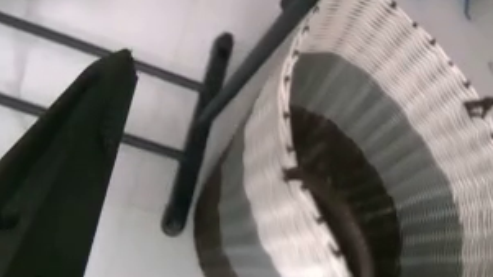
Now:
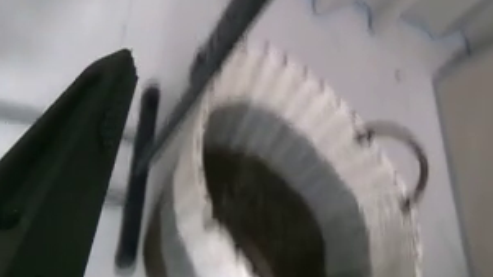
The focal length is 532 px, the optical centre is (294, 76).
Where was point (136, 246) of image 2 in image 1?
[189, 204]
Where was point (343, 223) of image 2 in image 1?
[428, 213]
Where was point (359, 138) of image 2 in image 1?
[470, 111]
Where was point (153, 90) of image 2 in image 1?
[226, 39]
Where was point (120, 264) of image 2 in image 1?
[169, 219]
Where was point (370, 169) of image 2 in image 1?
[478, 150]
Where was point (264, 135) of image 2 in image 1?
[349, 97]
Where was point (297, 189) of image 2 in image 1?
[376, 168]
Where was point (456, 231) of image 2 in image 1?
out of view
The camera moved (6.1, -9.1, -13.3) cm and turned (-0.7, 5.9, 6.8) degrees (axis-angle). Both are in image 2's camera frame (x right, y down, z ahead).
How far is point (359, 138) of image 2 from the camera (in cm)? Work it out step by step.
Match in image 1: (470, 111)
Lens distortion: small
Corrected for the turn = (470, 111) rotated by (0.7, -5.9, -6.8) degrees = (413, 86)
Disparity in x = 413 - 359 = 54 px
Pixels from centre = 413 - 294 = 119 px
Depth = (focal length * move right - pixels from centre * move ahead) / disparity = (532 * 6.1 - 119 * (-13.3)) / 54 = (3245.2 - (-1582.7)) / 54 = 4827.9 / 54 = 89.4 cm
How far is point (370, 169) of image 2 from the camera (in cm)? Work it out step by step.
Match in image 1: (478, 150)
Lens distortion: small
Corrected for the turn = (478, 150) rotated by (0.7, -5.9, -6.8) degrees = (425, 123)
Disparity in x = 425 - 370 = 55 px
Pixels from centre = 425 - 294 = 131 px
Depth = (focal length * move right - pixels from centre * move ahead) / disparity = (532 * 6.1 - 131 * (-13.3)) / 55 = (3245.2 - (-1742.3)) / 55 = 4987.5 / 55 = 90.7 cm
